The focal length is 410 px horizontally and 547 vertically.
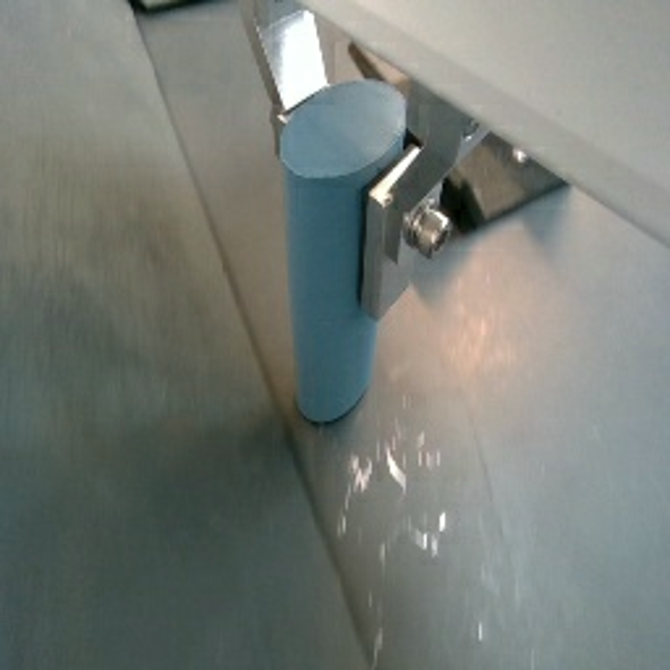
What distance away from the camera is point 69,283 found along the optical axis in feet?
0.45

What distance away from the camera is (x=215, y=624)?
4.20 inches

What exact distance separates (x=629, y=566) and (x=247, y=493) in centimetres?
15.0

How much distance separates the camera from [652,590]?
0.16m

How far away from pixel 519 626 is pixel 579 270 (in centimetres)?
15.3

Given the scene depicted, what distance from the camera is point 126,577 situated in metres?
0.10

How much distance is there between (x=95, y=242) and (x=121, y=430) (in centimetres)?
6.6

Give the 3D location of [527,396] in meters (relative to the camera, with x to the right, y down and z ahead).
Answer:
(0.095, 0.022, 0.193)

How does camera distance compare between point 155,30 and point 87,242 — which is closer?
point 87,242

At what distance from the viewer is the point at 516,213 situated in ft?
0.82

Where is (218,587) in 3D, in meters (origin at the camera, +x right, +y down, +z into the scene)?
(-0.030, 0.053, 0.113)

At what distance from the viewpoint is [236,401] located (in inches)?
6.33

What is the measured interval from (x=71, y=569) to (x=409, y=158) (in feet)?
0.37

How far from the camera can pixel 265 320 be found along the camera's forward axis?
8.31 inches

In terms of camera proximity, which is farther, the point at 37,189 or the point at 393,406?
the point at 393,406

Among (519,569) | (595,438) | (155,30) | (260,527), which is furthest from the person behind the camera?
(155,30)

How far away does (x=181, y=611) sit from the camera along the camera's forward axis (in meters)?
0.10

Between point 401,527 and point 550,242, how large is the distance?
16.1cm

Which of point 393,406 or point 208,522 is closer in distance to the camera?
point 208,522

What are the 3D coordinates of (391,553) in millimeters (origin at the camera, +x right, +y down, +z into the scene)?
(25, 65, 161)

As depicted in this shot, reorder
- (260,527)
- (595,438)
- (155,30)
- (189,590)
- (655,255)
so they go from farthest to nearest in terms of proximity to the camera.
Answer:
(155,30)
(655,255)
(595,438)
(260,527)
(189,590)

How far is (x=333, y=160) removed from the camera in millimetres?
111

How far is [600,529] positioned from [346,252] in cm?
13.8
